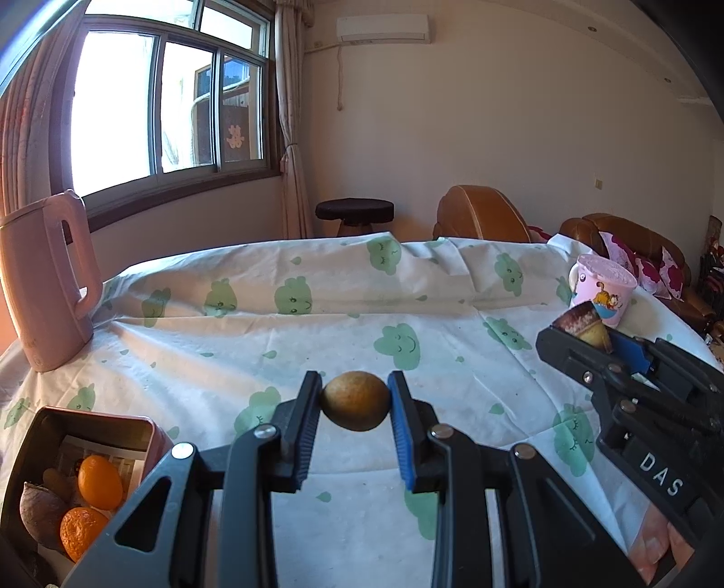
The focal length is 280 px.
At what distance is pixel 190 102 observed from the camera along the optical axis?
3.487 ft

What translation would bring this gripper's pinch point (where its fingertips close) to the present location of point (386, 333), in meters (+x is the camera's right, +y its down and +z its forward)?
(0.033, -0.011, 0.146)

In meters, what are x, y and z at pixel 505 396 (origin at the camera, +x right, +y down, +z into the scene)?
(0.123, 0.071, 0.194)

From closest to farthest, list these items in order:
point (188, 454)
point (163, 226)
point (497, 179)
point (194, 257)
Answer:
point (188, 454) < point (194, 257) < point (163, 226) < point (497, 179)

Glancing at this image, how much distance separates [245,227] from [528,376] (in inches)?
72.96

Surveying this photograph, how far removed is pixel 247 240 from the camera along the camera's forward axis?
5.796 ft

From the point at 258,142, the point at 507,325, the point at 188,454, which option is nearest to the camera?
the point at 188,454

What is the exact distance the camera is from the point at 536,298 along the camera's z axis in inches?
12.84

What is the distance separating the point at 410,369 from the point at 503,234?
1.088 metres

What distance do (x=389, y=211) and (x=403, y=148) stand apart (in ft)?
2.207

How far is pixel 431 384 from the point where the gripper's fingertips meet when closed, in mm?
109

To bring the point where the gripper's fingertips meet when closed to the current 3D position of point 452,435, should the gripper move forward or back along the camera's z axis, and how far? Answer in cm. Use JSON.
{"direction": "back", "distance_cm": 5.7}

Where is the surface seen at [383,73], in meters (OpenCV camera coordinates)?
(0.249, -1.999, 1.690)

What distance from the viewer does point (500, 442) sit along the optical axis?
16.0 cm

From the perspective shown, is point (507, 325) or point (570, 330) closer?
point (570, 330)

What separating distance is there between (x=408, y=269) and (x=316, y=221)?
2.195 metres

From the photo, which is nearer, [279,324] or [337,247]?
[279,324]

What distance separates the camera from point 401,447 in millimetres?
79

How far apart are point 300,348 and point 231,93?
2097 millimetres

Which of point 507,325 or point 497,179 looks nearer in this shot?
point 507,325

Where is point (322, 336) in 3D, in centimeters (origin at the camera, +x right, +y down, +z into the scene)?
(-3.1, 2.7, 27.4)

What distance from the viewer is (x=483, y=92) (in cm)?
157.5

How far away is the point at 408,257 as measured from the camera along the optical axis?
331mm

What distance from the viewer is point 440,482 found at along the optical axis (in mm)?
63

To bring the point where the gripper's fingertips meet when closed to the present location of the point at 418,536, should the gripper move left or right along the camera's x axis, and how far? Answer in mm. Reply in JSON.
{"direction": "right", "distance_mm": 35}

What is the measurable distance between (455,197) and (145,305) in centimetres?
155.4

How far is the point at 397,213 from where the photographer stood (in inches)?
90.73
